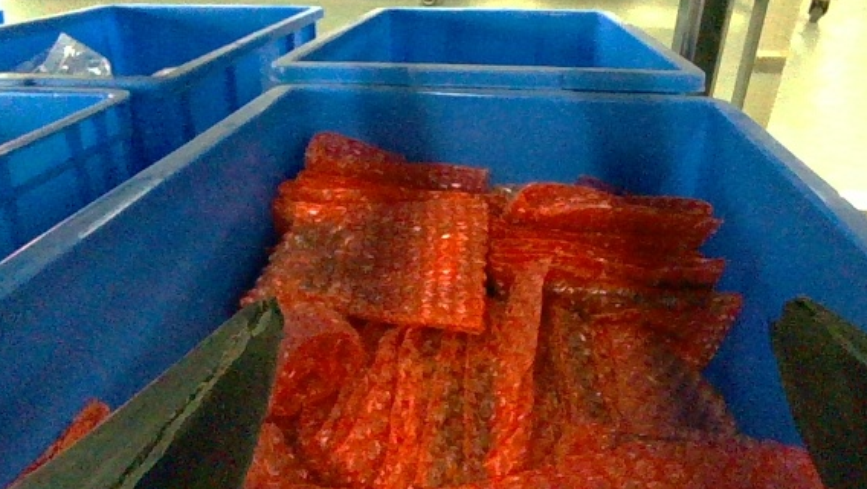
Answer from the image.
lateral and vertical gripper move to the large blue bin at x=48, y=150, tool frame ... 28.5 cm to the left and 11.3 cm down
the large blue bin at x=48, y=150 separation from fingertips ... 40.9 cm
